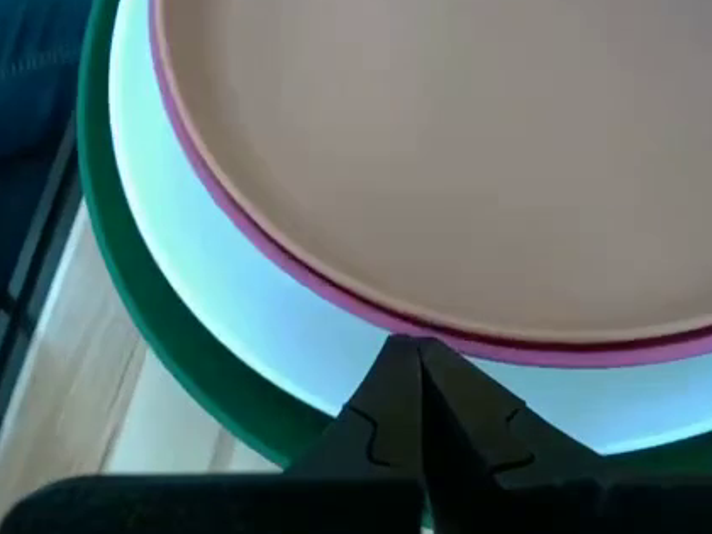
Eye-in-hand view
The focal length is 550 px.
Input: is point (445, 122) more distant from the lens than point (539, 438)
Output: yes
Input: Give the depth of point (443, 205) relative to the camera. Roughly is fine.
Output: 14 centimeters
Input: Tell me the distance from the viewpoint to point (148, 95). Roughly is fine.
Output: 16 centimeters
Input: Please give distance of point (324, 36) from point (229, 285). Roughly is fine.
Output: 7 centimeters
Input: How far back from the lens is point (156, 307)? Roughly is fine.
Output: 16 centimeters
